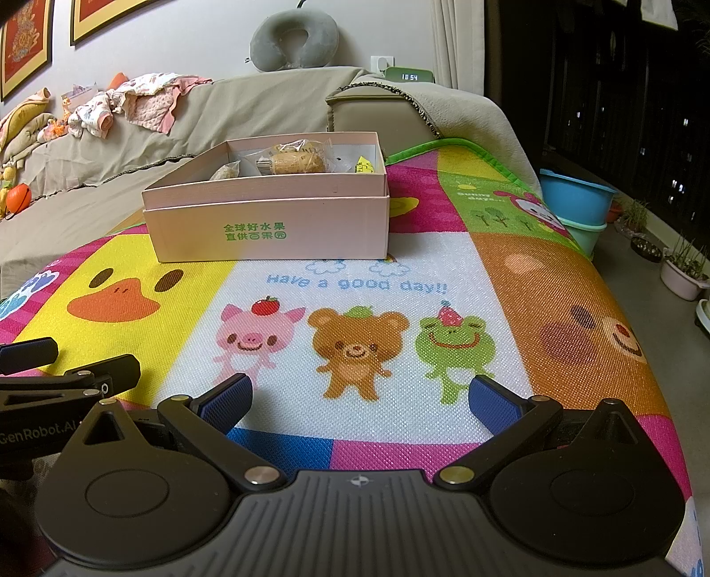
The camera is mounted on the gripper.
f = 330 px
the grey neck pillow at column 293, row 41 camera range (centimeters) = 88.1
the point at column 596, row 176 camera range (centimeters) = 203.8
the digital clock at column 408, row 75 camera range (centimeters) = 82.1
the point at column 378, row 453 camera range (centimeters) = 12.4
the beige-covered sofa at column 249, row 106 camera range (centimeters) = 88.0
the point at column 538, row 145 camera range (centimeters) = 74.7
